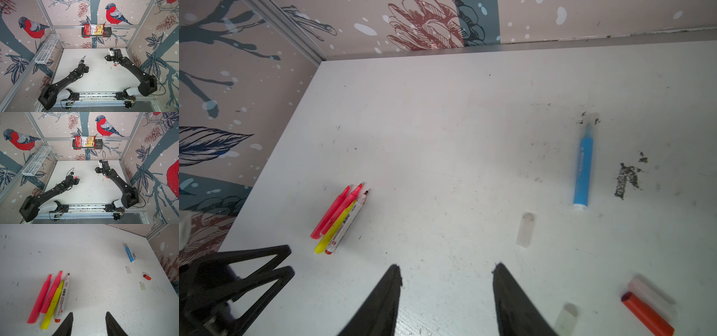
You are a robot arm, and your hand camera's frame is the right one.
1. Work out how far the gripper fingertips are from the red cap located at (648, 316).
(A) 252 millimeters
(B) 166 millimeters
A
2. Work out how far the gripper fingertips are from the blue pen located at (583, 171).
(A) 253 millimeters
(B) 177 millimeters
A
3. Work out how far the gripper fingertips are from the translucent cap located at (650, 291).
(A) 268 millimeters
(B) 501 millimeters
A
